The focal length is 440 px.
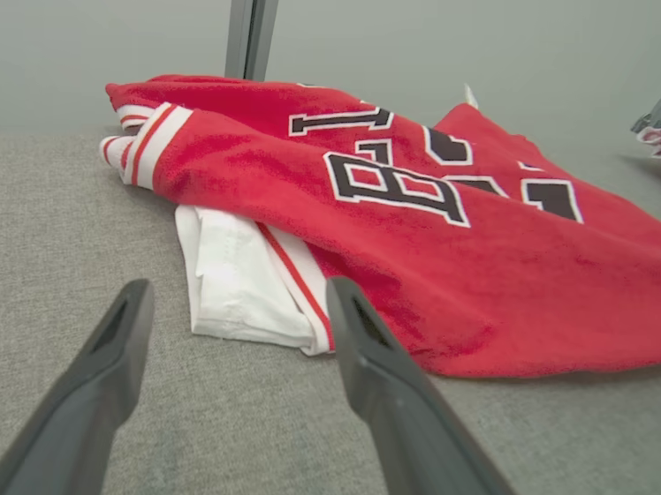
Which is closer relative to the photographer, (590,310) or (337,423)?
(337,423)

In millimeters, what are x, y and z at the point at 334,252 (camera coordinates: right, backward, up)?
(1, -190, -3)

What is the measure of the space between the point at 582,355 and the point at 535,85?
2.729ft

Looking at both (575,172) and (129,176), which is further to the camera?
(575,172)

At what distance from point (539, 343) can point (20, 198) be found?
0.262 metres

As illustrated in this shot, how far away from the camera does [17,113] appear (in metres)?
0.484

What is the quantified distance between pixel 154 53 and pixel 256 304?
19.05 inches

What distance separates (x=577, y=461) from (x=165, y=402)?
15.7cm

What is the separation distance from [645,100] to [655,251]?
3.470 feet

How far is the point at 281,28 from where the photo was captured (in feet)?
1.974

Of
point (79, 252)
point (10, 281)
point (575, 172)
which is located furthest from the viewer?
point (575, 172)

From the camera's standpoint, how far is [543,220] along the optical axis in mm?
225

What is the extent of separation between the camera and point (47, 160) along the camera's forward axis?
9.84 inches

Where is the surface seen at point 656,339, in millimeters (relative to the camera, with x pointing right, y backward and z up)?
(141, -216, -40)

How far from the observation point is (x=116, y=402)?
0.073 m

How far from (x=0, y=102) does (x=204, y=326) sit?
0.502 meters

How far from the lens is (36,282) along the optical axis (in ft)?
0.563

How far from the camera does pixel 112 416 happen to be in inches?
2.84

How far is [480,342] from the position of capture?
0.649 ft

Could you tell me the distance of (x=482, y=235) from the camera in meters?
0.216

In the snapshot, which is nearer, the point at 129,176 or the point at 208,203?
the point at 208,203

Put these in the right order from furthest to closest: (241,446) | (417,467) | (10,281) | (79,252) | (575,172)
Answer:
(575,172) > (79,252) > (10,281) > (241,446) > (417,467)

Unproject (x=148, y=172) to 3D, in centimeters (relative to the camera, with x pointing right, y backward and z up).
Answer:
(-9.1, -20.9, 3.7)
